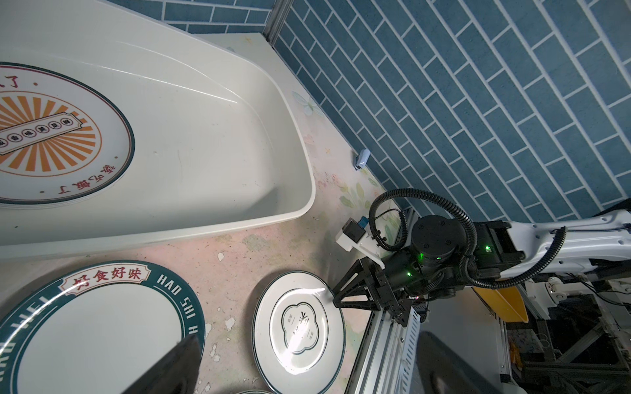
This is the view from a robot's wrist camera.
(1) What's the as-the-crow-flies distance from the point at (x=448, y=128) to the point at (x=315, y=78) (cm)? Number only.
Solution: 44.1
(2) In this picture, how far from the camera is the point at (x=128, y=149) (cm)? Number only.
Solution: 30.6
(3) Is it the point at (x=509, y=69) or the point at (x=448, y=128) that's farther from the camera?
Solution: point at (x=448, y=128)
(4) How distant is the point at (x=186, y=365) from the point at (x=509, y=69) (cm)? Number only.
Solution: 76.7
